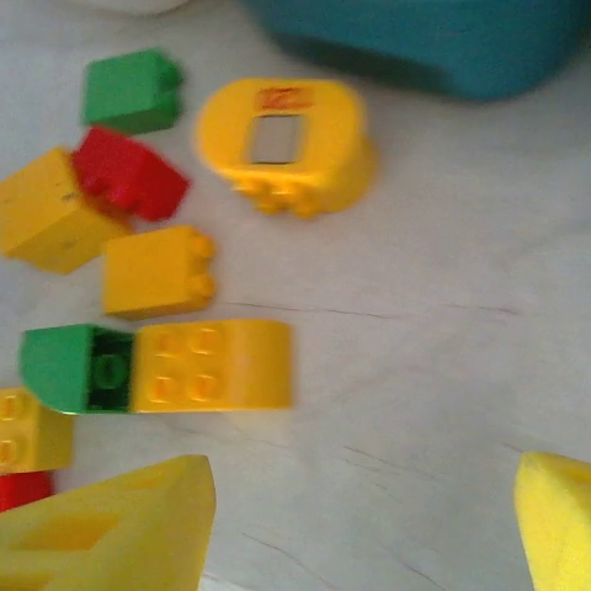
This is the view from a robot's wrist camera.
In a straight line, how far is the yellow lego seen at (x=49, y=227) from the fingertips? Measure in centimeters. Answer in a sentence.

The distance separating the yellow lego seen at (x=49, y=227) from the fingertips is 16.2 centimeters.

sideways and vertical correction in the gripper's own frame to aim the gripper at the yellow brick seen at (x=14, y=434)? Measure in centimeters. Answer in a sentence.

Aligning the claw with the yellow brick seen at (x=14, y=434) in the tool frame takes 13.0 centimeters to the left and 5.3 centimeters down.

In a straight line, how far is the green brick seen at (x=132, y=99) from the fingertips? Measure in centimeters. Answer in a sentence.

The distance separating the green brick seen at (x=132, y=99) from the fingertips is 19.5 centimeters.

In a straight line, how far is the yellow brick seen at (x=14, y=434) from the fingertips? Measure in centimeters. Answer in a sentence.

The distance separating the yellow brick seen at (x=14, y=434) from the fingertips is 15.7 centimeters.

